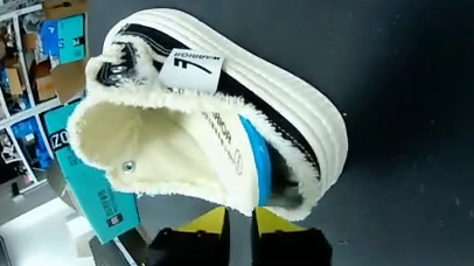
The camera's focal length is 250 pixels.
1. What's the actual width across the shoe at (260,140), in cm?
About 11.1 centimetres
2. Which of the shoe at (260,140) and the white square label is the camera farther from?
The white square label
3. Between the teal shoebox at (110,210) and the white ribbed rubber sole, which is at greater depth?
The teal shoebox
